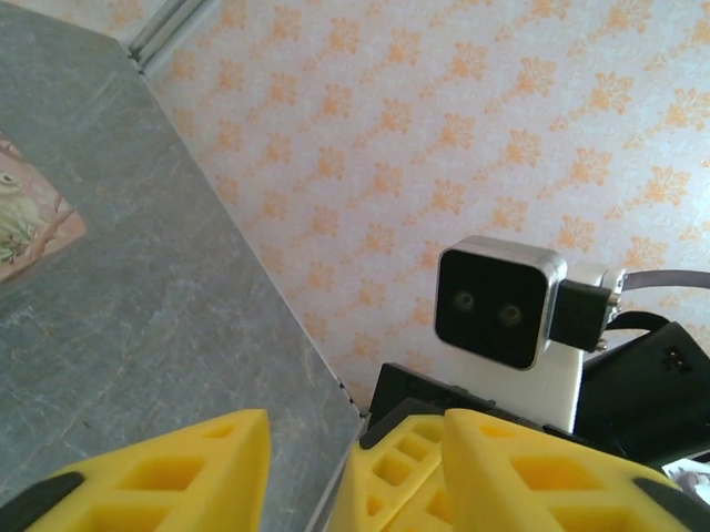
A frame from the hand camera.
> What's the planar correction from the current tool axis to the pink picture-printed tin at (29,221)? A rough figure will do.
left 23 centimeters, then down 3 centimeters
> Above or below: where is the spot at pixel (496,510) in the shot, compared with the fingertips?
below
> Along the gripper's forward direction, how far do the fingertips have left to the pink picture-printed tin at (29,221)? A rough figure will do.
21 centimeters
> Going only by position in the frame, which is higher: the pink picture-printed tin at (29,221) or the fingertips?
the pink picture-printed tin at (29,221)
